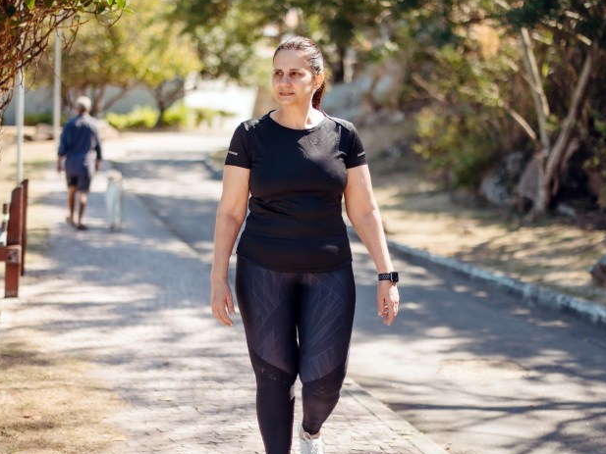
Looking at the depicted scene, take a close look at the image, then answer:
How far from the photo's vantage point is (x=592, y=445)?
6.11 meters

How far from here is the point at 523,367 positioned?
813 centimetres

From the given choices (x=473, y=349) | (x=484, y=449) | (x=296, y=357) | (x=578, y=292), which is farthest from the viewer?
(x=578, y=292)

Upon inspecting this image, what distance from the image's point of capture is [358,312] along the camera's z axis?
10224 mm

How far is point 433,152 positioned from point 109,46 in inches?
854

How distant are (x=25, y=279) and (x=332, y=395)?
269 inches

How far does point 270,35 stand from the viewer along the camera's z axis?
37570mm

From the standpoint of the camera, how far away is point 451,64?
21.4 metres

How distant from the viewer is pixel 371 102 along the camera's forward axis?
2984cm

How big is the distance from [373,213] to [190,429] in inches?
73.8

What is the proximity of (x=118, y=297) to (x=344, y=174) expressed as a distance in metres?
5.92

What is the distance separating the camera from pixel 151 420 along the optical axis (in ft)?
19.2

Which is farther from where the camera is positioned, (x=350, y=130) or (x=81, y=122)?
(x=81, y=122)

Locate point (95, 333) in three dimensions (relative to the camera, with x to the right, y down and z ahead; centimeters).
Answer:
(-162, 84, 824)

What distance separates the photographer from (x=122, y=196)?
49.4ft

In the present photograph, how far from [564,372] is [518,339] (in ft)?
3.98

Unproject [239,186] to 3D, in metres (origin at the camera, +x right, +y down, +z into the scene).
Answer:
(-0.26, -0.17, 4.36)

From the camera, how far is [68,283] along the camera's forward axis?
1054cm

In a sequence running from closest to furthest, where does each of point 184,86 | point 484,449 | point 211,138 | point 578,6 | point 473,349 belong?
point 484,449, point 473,349, point 578,6, point 211,138, point 184,86

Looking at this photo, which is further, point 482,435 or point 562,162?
point 562,162

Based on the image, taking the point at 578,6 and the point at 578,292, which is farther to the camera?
the point at 578,6

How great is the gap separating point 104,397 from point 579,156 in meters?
12.6

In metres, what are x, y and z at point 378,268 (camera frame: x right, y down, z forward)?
(0.32, 0.18, 4.52)
